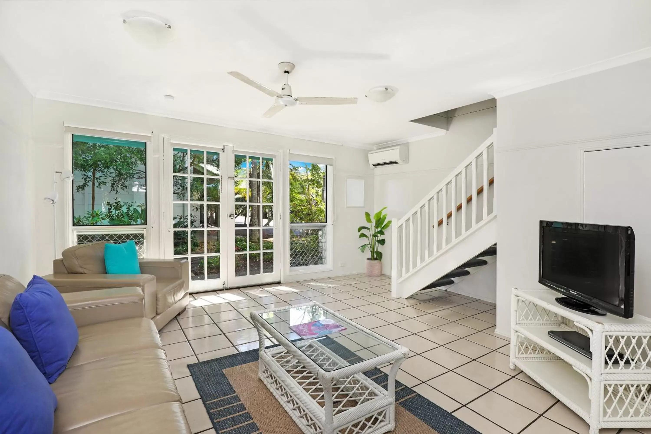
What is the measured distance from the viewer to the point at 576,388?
80.5 inches

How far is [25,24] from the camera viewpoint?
7.01 feet

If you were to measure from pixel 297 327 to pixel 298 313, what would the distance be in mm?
303

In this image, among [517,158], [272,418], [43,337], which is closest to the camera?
[43,337]

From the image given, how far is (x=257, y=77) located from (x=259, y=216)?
2.44 m

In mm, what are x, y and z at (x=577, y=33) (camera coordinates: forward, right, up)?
(2160, 1660, 1205)

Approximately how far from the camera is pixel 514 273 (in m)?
3.08

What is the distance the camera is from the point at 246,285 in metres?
4.91

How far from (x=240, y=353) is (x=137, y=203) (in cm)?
244

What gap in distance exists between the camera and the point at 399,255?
4.47m

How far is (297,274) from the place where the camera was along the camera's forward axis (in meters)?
5.37

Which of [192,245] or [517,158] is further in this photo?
[192,245]

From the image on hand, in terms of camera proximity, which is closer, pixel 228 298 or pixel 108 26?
pixel 108 26

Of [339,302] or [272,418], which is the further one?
[339,302]

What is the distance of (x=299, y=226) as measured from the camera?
222 inches

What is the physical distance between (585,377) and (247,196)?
4.20 metres

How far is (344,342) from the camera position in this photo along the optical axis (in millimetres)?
2020

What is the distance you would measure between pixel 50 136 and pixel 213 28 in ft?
8.37

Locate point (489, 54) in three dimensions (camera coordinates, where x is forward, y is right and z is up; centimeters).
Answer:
(249, 125, 123)

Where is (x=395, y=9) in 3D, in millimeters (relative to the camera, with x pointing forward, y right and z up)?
(1955, 418, 1235)

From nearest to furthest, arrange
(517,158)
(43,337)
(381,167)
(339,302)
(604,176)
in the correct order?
(43,337), (604,176), (517,158), (339,302), (381,167)

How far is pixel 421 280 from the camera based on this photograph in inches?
164

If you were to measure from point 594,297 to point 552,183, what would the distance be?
1123mm
